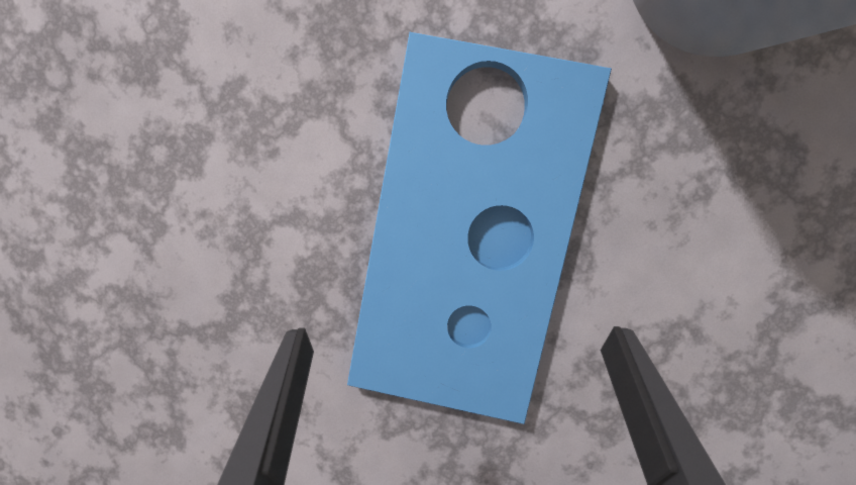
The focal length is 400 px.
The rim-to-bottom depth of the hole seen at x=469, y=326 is 5 mm.
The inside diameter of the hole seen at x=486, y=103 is 40 mm.
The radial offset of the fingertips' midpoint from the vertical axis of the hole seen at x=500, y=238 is 33 mm.
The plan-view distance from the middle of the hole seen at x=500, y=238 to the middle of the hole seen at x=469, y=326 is 49 mm.
